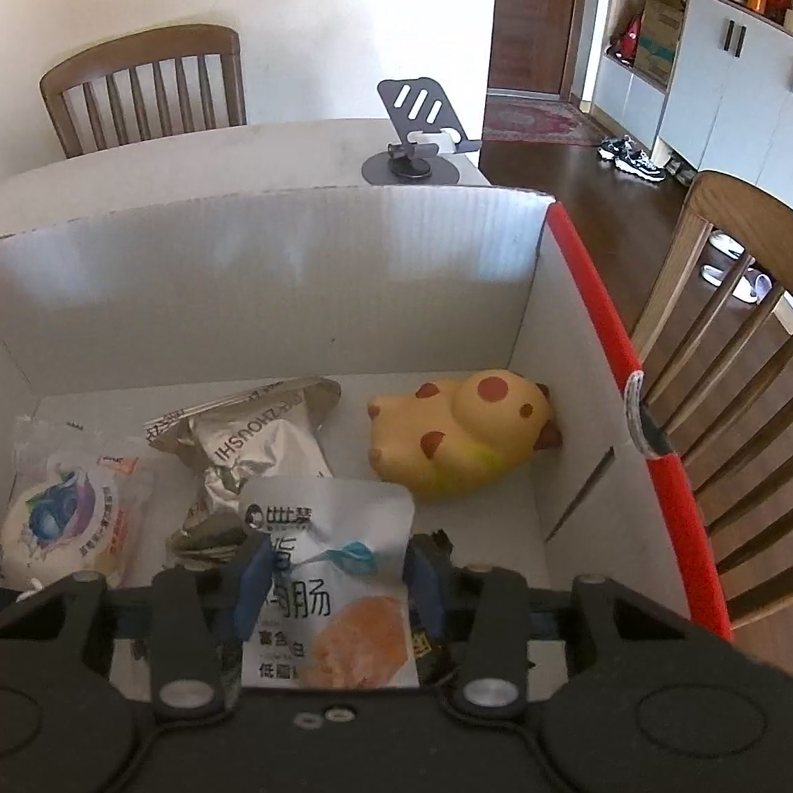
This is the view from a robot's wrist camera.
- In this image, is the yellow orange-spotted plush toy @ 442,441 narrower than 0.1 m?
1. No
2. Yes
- 2
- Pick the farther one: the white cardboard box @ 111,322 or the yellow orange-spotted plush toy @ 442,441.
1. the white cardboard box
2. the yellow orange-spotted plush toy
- 1
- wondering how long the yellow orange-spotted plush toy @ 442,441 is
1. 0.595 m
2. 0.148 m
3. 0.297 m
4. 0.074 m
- 4
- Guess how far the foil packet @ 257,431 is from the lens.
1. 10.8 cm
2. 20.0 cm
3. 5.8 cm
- 2
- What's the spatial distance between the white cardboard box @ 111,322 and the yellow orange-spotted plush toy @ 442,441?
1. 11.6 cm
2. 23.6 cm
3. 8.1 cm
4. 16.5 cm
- 4
